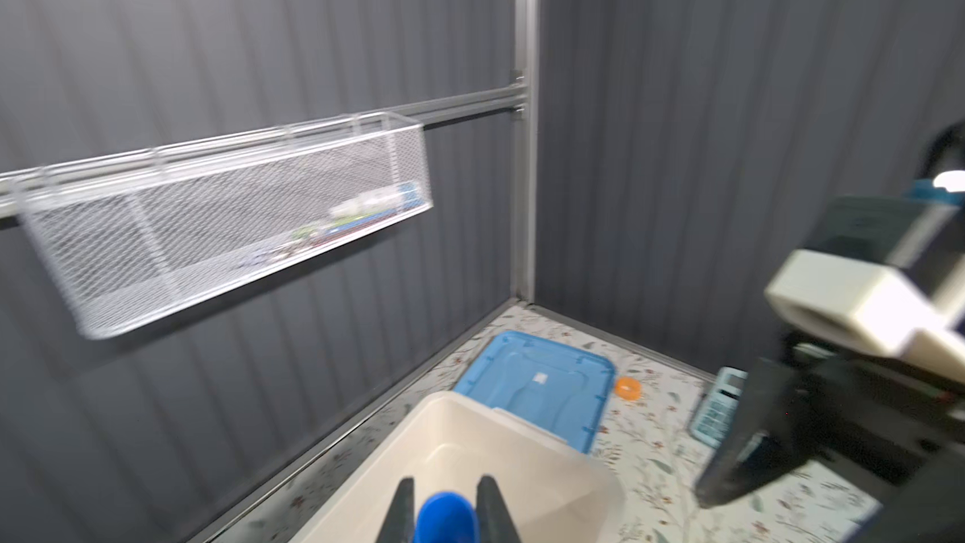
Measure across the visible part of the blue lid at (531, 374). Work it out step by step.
Real span ≈ 24.2 cm
Edge pixels: (483, 351), (602, 409)
Span in pixels = √((602 − 483)² + (409 − 351)²) = 132 px
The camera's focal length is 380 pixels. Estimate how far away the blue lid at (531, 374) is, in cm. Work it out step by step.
Depth = focal length × real span ÷ span in pixels = 380 × 24.2 ÷ 132 = 69.7 cm
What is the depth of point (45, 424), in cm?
40.4
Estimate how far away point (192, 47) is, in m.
0.405
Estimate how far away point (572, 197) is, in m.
0.830
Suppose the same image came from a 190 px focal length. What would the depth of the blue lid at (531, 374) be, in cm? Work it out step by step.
Depth = focal length × real span ÷ span in pixels = 190 × 24.2 ÷ 132 = 34.8 cm
